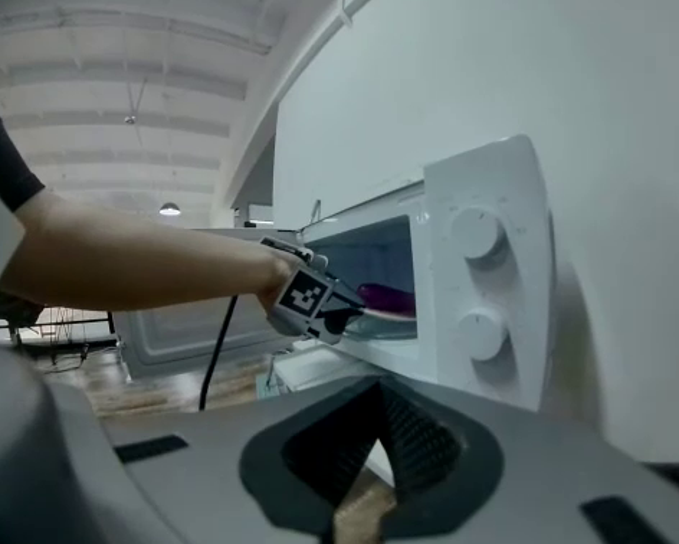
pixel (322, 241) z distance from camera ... 41.8cm
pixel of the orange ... no orange in this image
